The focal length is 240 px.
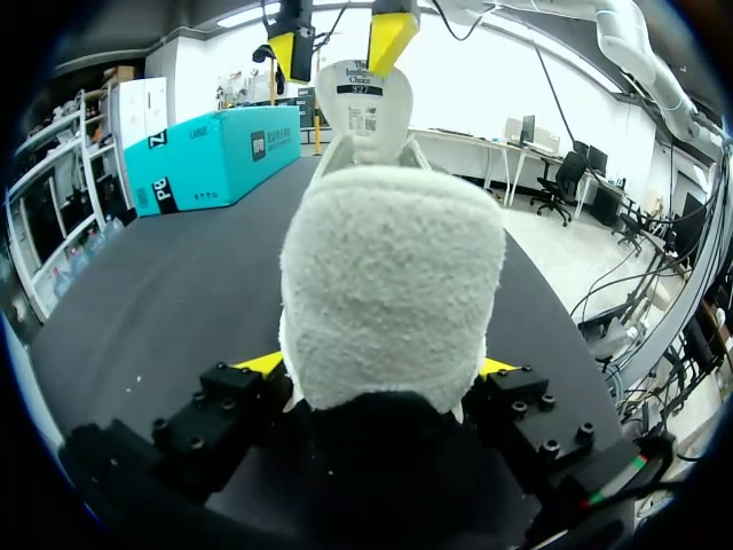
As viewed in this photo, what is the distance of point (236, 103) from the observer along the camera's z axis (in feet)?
7.575

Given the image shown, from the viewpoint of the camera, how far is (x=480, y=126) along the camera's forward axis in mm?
2522

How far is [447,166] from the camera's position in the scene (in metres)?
2.958

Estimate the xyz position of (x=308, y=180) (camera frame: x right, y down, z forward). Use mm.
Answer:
(-120, -167, 424)

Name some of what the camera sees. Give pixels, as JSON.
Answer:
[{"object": "tongue", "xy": [364, 96]}]

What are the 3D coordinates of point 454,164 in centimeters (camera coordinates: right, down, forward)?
(111.1, -142.2, 293.4)

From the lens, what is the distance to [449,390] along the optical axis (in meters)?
0.064

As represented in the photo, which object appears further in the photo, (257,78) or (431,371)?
(257,78)

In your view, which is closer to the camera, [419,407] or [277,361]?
[419,407]

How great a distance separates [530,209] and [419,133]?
1.683 meters

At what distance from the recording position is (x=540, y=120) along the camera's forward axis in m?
2.311

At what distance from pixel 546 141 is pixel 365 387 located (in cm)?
391.5

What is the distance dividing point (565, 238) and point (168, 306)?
292.0 cm

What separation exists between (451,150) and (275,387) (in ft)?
11.013

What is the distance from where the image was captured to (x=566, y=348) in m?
0.137

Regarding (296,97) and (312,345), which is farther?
(296,97)

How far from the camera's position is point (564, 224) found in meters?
2.230

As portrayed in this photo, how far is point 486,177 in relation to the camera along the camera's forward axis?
2.939 metres
